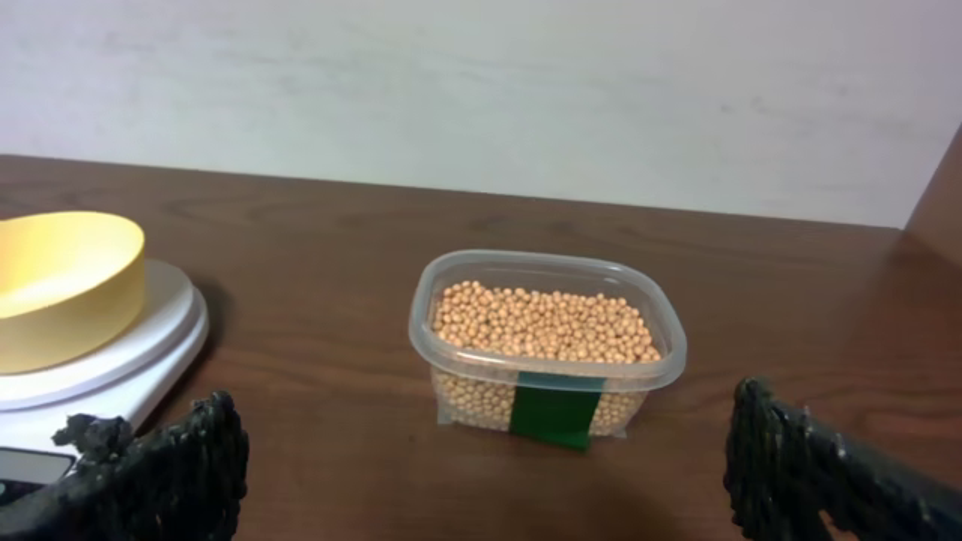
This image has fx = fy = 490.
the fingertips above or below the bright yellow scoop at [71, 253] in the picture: Below.
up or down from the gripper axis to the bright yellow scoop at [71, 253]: Down.
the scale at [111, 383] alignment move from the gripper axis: Left 21.0 cm, then down 10.5 cm.
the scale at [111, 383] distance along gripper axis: 15.1 cm.
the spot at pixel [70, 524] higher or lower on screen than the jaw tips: Lower.
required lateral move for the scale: Left.
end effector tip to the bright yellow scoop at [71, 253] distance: 35.6 cm.
